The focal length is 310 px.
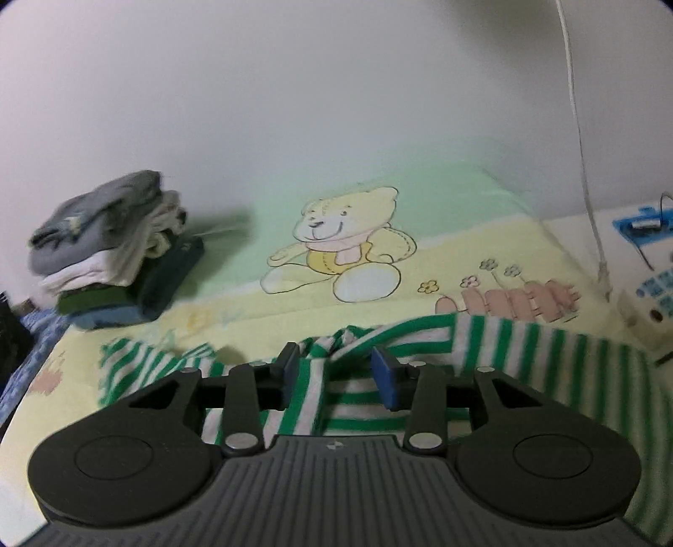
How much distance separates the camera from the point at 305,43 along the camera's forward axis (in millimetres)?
367

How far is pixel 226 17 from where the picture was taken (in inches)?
13.12

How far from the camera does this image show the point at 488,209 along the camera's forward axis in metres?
0.324

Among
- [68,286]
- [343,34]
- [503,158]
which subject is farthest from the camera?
[503,158]

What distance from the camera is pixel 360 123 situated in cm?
43.9

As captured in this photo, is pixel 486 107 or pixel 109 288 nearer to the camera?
pixel 109 288

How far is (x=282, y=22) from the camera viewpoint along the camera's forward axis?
0.344m

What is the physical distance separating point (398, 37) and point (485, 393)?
472mm

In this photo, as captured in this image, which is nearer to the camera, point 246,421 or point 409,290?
point 246,421

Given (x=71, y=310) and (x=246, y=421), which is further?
(x=71, y=310)

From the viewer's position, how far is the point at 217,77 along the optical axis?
395 mm

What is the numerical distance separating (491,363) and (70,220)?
44.1 cm

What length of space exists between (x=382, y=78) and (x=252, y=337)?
394 millimetres

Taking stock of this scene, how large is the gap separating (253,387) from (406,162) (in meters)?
0.460

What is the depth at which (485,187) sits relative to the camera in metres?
0.367

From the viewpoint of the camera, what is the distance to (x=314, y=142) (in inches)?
18.15

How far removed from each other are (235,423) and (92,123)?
0.656 meters

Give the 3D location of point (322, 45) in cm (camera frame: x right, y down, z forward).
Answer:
(-1.9, -33.2, 36.9)

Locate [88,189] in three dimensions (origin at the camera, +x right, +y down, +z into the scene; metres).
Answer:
(-0.527, -0.179, 0.497)

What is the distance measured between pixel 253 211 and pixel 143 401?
49.4 cm

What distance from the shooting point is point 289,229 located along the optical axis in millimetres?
438

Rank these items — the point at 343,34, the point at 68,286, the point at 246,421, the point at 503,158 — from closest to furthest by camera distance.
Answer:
the point at 246,421
the point at 68,286
the point at 343,34
the point at 503,158

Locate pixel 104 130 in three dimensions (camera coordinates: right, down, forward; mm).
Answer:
(-439, -272, 428)
